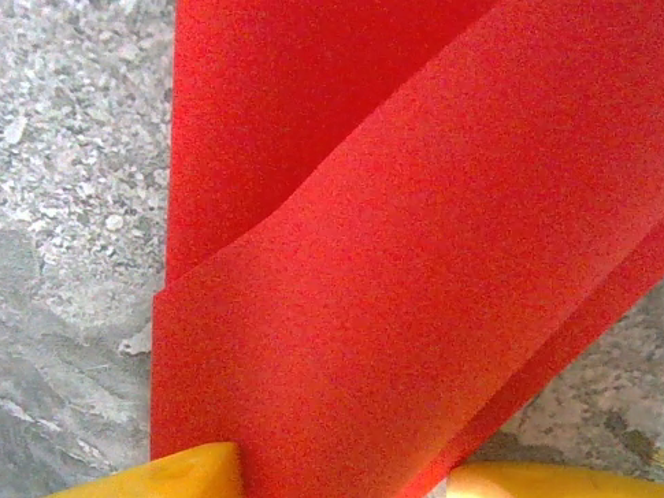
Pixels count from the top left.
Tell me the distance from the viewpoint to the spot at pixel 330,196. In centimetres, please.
Roughly 7.2 centimeters from the viewpoint.
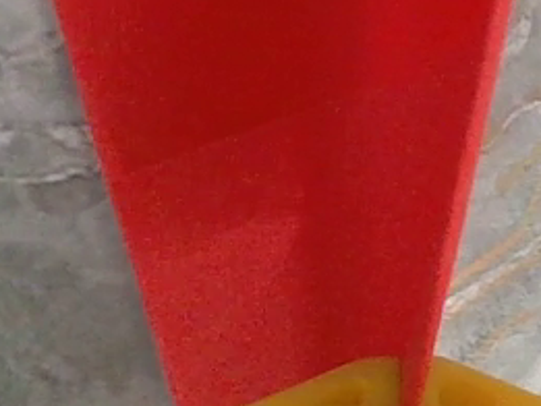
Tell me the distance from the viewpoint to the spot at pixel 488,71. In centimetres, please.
Roughly 11.4 centimeters from the viewpoint.
